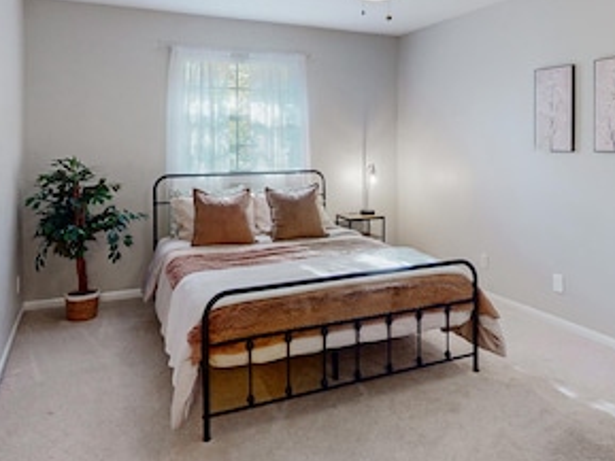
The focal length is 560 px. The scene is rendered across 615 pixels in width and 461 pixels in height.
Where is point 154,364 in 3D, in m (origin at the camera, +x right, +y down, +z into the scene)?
(-0.90, 0.79, 3.68)

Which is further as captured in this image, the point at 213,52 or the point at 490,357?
the point at 213,52

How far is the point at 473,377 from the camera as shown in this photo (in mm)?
3256

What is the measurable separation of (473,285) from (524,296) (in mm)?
1329

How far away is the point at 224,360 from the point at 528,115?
2877 mm

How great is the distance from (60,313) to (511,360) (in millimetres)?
3437

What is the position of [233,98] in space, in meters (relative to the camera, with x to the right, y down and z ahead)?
(-0.66, -1.24, 5.21)

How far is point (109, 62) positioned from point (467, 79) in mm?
3080

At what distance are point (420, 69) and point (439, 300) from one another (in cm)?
303

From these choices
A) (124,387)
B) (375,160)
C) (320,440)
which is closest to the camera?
(320,440)

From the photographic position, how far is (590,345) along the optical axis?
3.65 metres

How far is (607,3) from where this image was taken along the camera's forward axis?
337 cm

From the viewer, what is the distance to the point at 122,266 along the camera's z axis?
16.9 ft

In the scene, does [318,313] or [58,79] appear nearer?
[318,313]

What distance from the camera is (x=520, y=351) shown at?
3590mm

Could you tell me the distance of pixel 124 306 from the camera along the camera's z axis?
4.93m

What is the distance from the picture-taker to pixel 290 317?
2.87 m

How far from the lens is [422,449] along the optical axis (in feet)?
8.42

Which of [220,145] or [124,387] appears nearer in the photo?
[124,387]

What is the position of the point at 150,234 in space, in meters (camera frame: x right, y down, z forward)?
(-1.34, 0.01, 5.20)

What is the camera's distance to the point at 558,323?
400 cm

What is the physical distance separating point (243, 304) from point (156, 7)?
10.4 ft

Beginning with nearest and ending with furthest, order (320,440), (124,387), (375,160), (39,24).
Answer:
(320,440)
(124,387)
(39,24)
(375,160)
